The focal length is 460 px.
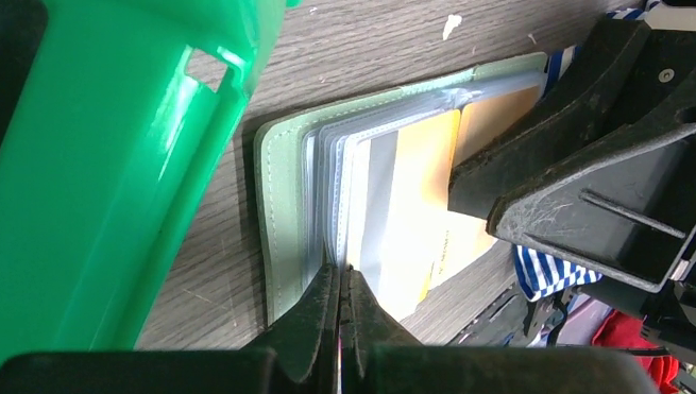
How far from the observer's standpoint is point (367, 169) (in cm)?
13.5

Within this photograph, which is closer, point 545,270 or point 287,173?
point 287,173

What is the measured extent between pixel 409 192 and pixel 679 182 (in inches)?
4.08

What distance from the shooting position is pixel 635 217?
0.165m

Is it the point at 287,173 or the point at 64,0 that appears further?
the point at 287,173

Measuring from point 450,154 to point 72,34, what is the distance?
0.430 ft

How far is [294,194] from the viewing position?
0.132 m

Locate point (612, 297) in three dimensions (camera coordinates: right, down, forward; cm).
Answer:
(22.2, 8.5, 38.0)

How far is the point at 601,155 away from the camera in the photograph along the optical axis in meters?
0.156

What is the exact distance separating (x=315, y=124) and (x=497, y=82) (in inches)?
3.67

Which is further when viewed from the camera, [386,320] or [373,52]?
[373,52]

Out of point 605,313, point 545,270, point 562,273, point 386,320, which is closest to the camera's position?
point 386,320

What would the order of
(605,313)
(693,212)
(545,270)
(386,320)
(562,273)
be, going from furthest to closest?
1. (605,313)
2. (562,273)
3. (545,270)
4. (693,212)
5. (386,320)

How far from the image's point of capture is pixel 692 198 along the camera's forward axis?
0.167 m

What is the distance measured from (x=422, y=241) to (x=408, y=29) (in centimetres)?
7.6

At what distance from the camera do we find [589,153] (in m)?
0.159

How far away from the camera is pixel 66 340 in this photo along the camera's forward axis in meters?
0.065

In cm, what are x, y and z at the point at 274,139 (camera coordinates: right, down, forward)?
(-1.9, -1.5, 12.2)

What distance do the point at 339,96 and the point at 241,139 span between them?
1.35 inches

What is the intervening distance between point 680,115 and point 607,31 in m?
0.064

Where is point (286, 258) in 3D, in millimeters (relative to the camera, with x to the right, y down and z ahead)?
(-19, 19, 139)

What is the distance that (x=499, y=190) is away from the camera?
7.32 inches

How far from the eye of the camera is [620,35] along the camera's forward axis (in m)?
0.200
